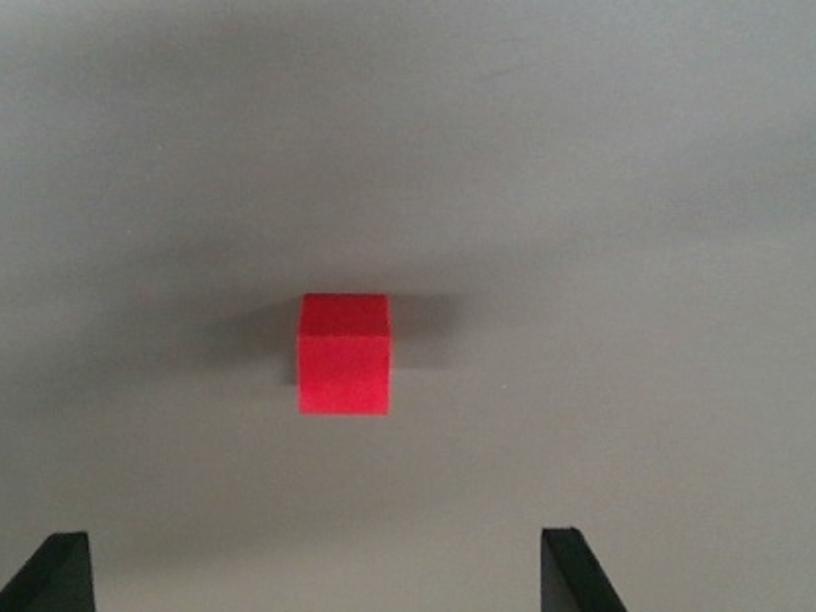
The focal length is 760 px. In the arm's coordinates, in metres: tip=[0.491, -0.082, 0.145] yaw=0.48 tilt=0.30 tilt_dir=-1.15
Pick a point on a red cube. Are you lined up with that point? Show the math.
Red cube: pixel (345, 329)
Going straight down, the gripper lands at: (343, 257)
Offset right in the image ≈ 0.002 m
Offset up in the image ≈ -0.018 m
Image right, in the arm's axes = (cos(yaw), sin(yaw)) = (cos(0.48), sin(0.48)) = (0.887, 0.462)
Image up, in the arm's axes = (-sin(yaw), cos(yaw)) = (-0.462, 0.887)
Move = offset right × image right + offset up × image up = 0.002 × (0.887, 0.462) + (-0.018) × (-0.462, 0.887) = (0.010, -0.015) m
Target = tip + move = (0.491, -0.082) + (0.010, -0.015) = (0.501, -0.097) m
Length of the move = √(0.010² + (-0.015)²) = 0.018 m
Lined up (within 0.02 m)? 0.018 < 0.02, so yes
